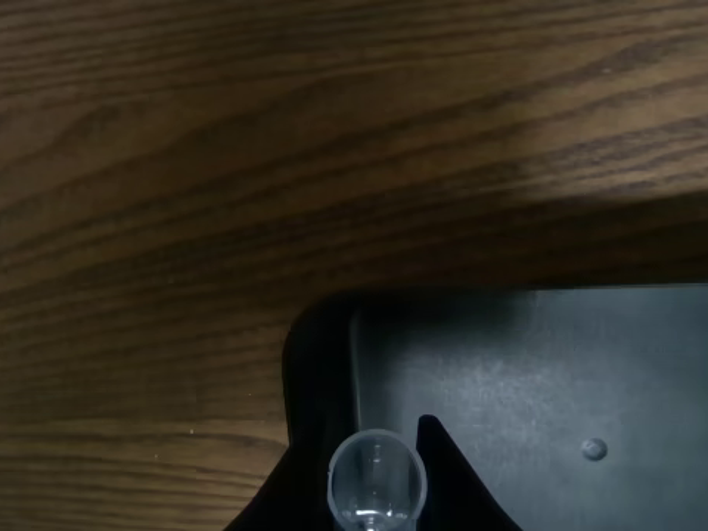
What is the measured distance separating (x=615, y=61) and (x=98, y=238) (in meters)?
0.193

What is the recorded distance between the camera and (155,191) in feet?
0.590

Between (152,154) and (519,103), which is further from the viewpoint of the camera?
(152,154)

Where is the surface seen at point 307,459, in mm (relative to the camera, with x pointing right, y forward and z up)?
(-7, 77, -31)

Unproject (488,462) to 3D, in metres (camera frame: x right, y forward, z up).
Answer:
(0.048, 0.166, -0.070)

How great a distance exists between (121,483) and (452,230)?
168mm

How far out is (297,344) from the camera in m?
0.176

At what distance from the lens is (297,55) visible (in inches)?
6.47

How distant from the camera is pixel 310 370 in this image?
0.174 metres

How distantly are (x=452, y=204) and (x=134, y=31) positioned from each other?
12.9 cm

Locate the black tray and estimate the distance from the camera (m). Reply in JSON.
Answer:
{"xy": [606, 385], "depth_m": 0.156}

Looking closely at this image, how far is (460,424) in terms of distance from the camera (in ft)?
0.545

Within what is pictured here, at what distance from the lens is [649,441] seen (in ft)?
0.511

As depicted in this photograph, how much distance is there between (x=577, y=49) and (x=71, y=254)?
19.7 cm

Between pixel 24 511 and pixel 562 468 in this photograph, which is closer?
pixel 562 468

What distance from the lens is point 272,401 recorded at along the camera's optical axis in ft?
0.597

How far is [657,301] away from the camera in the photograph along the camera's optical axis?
0.493 feet

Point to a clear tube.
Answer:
(378, 480)
